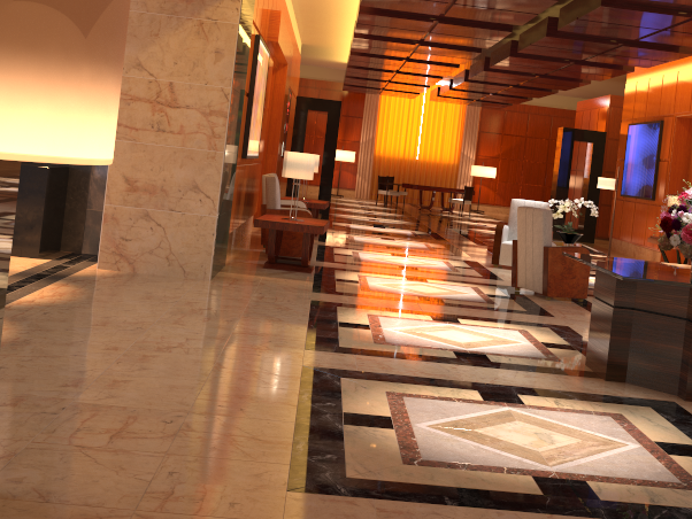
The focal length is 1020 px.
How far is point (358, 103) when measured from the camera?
110 feet

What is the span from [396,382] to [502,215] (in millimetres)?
27347

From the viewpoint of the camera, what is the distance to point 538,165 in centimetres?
3378

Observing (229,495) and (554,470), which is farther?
(554,470)

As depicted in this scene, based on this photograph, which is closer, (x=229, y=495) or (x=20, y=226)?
(x=229, y=495)

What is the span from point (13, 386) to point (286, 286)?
4794 millimetres

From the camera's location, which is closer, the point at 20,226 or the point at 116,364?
the point at 116,364

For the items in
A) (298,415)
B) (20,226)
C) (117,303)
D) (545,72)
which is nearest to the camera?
(298,415)

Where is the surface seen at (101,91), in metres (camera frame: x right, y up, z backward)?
(-0.15, 0.11, -0.64)

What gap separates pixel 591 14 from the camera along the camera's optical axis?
11666mm

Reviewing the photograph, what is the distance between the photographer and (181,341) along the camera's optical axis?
655cm

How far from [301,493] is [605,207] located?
21464mm

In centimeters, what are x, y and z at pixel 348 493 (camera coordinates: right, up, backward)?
(1, -88, -396)

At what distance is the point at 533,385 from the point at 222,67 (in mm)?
4576

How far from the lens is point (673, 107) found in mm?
17435

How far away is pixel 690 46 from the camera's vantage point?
43.5 ft

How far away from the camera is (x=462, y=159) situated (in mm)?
33581

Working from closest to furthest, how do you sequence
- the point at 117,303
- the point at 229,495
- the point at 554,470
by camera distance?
the point at 229,495
the point at 554,470
the point at 117,303

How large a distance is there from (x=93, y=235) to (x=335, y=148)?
11966mm

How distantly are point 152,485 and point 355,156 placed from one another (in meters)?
30.1

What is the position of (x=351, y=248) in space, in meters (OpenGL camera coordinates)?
(0.08, 0.16, -14.51)

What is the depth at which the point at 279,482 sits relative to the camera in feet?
13.2

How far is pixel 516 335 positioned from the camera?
8199 mm
